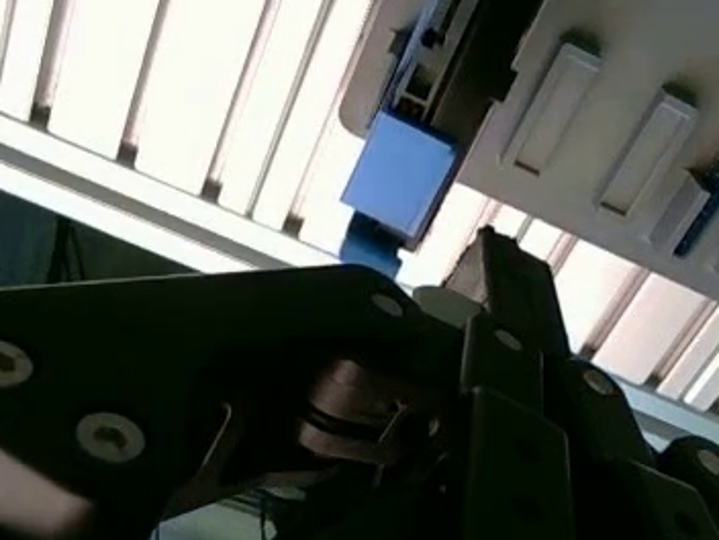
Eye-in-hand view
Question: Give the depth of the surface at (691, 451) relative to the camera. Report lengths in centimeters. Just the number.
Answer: 11.6

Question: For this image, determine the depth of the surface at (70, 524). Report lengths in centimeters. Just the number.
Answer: 7.1

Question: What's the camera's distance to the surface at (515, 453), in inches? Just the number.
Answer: 3.5

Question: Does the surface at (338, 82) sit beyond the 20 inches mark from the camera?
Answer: no

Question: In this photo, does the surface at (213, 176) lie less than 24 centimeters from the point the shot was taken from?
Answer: no

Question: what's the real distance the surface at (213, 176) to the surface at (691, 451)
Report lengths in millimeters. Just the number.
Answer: 300

